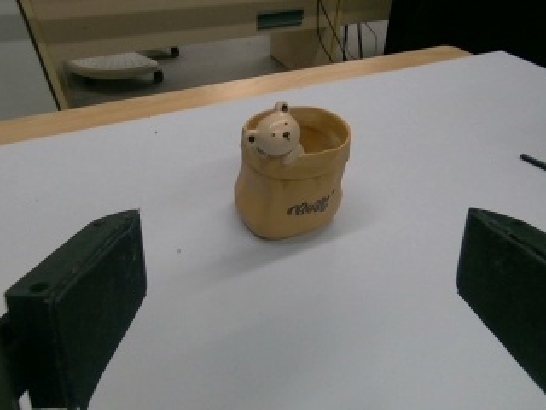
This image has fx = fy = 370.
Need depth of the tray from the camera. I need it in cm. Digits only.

Not in frame.

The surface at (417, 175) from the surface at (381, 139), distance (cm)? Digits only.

6.8

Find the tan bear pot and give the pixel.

(292, 175)

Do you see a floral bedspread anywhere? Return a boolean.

False

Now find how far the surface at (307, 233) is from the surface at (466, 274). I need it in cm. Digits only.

20.2

